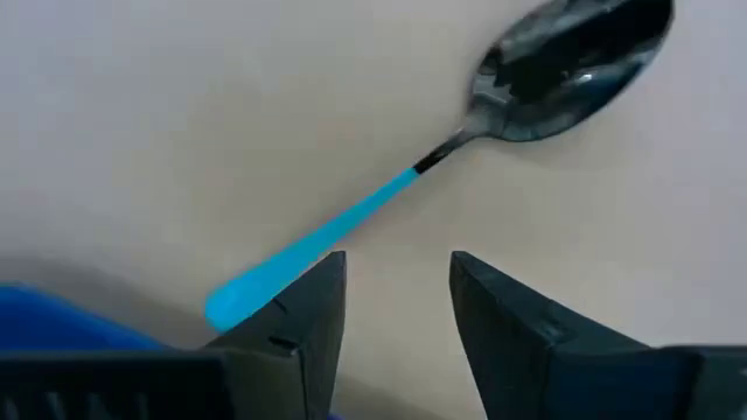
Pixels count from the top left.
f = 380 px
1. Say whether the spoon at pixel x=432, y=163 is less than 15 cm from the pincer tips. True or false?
true
